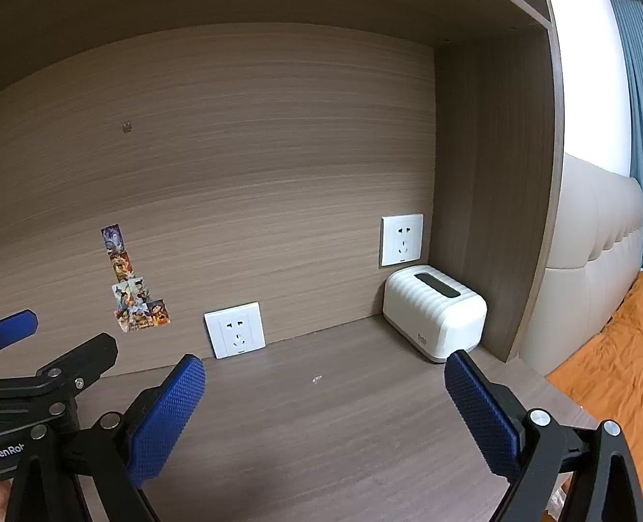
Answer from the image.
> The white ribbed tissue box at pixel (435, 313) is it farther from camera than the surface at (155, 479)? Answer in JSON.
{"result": true}
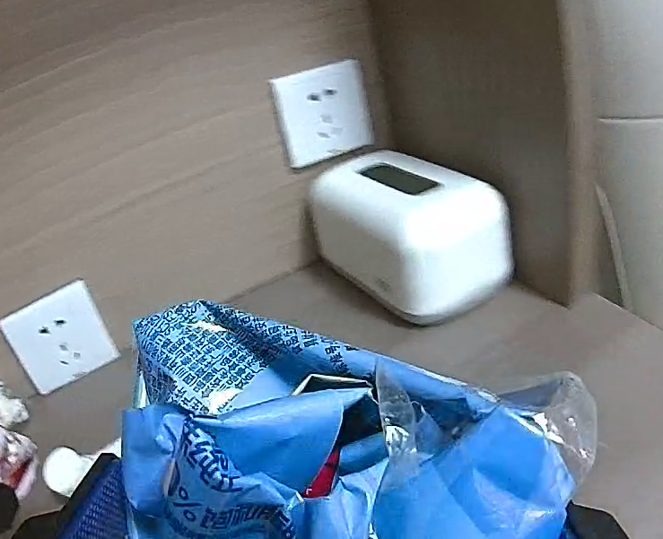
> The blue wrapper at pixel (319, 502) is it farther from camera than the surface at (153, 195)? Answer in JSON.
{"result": false}
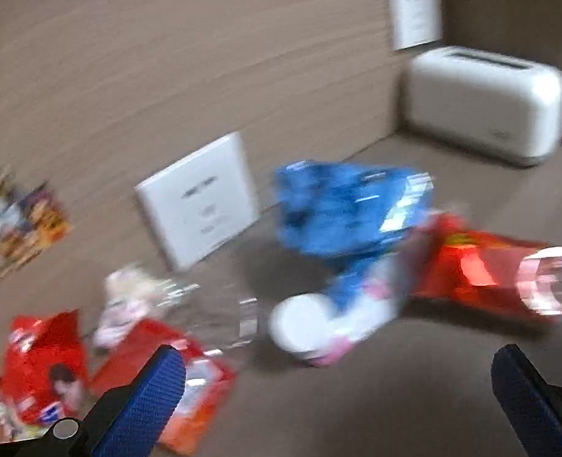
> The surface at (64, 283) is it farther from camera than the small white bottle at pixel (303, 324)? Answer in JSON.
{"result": true}
